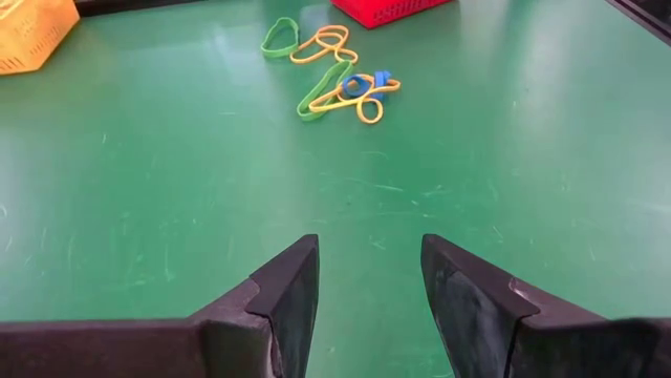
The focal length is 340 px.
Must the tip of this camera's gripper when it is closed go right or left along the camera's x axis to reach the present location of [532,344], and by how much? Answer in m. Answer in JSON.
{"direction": "right", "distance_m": 0.021}

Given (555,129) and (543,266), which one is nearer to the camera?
(543,266)

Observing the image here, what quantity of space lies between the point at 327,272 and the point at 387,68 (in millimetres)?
204

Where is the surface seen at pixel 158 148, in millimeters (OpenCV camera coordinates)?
(-143, -35, 269)

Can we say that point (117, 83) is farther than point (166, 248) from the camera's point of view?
Yes

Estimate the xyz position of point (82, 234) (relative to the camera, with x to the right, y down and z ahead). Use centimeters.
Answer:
(-17.0, 2.8, 22.2)

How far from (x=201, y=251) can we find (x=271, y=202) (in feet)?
0.171

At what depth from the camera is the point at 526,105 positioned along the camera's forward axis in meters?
0.262

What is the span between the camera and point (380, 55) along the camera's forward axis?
0.325 m

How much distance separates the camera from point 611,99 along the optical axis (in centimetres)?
25.8

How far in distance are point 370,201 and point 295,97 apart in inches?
5.15

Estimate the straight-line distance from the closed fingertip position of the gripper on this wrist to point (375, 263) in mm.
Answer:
85

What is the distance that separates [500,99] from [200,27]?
33.8 centimetres

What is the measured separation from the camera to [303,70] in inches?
12.55

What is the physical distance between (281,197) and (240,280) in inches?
2.38

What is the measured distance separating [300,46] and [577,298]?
310mm

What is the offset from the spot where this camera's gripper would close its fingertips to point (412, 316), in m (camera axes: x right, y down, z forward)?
(0.027, 0.044, 0.062)

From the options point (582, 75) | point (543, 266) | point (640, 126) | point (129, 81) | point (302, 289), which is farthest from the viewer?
point (129, 81)

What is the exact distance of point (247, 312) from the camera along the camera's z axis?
0.197 ft

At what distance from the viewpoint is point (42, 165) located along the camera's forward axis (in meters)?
0.269

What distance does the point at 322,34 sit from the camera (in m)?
0.355

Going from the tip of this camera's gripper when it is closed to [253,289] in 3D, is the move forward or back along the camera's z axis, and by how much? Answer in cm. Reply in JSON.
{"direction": "back", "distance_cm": 4.0}

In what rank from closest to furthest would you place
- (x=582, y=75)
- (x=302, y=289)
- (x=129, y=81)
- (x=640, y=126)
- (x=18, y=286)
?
1. (x=302, y=289)
2. (x=18, y=286)
3. (x=640, y=126)
4. (x=582, y=75)
5. (x=129, y=81)

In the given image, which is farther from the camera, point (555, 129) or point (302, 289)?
point (555, 129)

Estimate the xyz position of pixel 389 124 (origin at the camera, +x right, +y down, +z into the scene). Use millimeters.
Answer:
(39, -52, 262)

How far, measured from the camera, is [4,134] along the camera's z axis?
29.8 centimetres

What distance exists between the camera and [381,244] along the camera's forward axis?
198 mm
